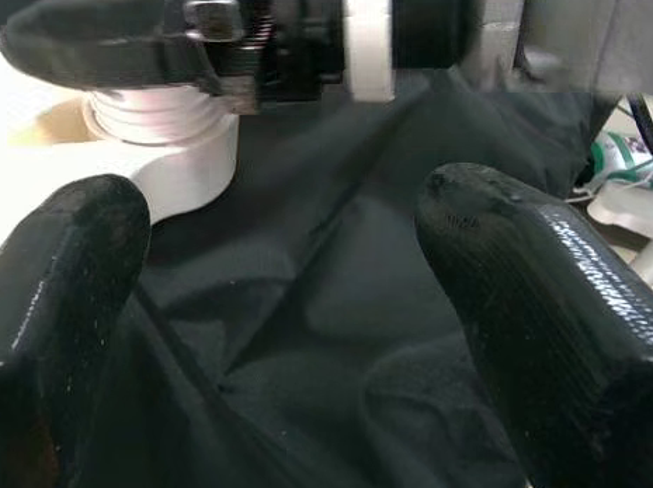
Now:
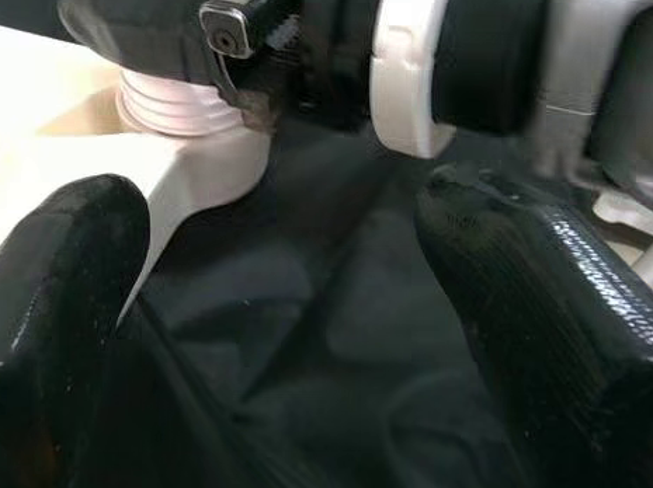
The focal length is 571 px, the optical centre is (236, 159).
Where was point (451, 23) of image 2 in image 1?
moved
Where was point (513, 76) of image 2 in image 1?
moved
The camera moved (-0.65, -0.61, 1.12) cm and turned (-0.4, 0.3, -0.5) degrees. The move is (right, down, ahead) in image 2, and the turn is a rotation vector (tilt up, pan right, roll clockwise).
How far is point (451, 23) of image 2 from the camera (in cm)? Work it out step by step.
Same point in image 1: it moved, so can't triangulate
Depth ≈ 10.3 cm
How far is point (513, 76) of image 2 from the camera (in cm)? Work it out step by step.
Same point in image 1: it moved, so can't triangulate
Depth ≈ 10.0 cm
